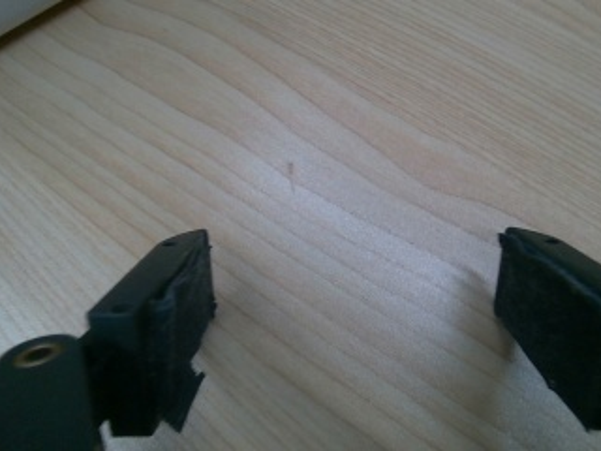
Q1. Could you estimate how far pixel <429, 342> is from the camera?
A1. 0.103 metres.

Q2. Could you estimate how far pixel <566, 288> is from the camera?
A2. 0.067 metres.

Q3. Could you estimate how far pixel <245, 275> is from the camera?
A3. 0.111 metres.

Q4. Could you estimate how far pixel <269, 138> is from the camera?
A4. 0.129 metres.

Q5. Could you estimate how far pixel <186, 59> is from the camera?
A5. 0.144 metres.

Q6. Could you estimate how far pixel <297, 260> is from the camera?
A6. 0.113 metres.

